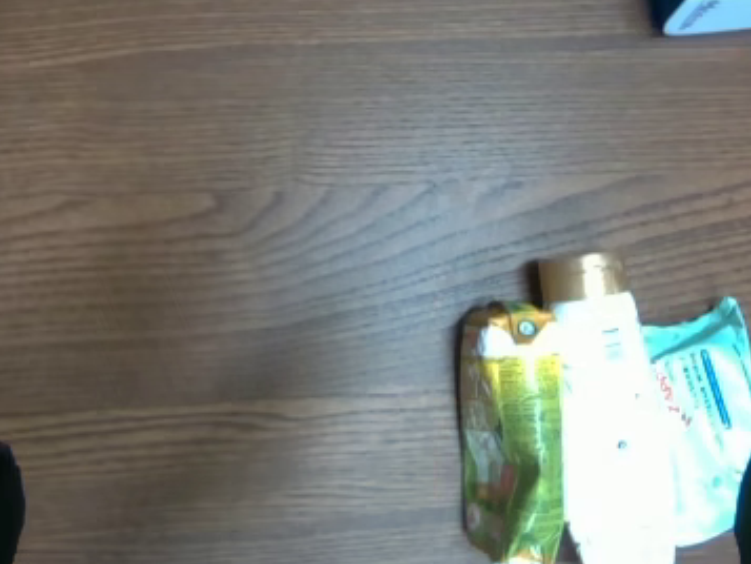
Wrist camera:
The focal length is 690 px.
the green packet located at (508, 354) sideways distance from gripper - Right 0.073 m
the green packet along-axis offset from the jaw tips - 0.227 m
